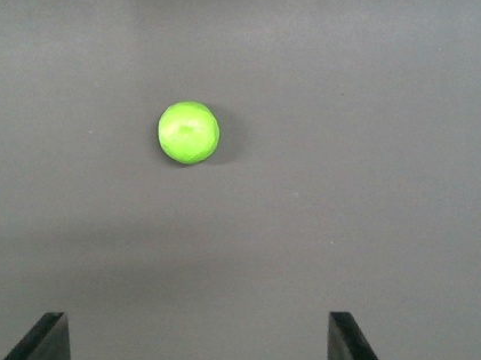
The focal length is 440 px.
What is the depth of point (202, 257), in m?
0.63
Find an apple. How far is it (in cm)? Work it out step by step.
Pixel: (189, 133)
Endpoints: (189, 101), (189, 164)
Apparent size = 164 - 101 = 63 px
Actual size: about 7.7 cm
Distance from the camera = focal length * actual size / apparent size = 440 * 7.7 / 63 = 53.8 cm
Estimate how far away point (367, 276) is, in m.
0.63
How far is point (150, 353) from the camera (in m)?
0.67
